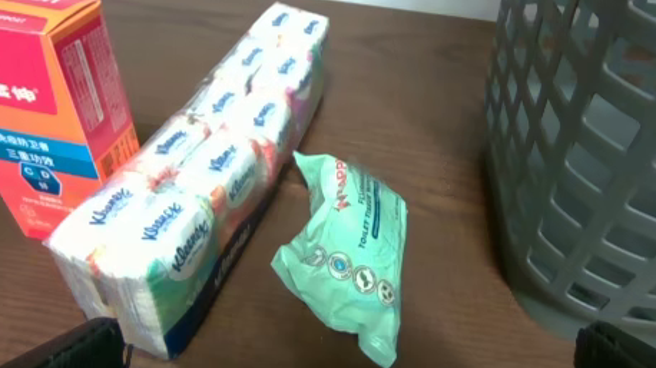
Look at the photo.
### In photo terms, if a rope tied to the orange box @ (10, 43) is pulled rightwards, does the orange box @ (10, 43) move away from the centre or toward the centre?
toward the centre

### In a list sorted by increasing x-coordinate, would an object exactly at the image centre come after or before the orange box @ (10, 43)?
after

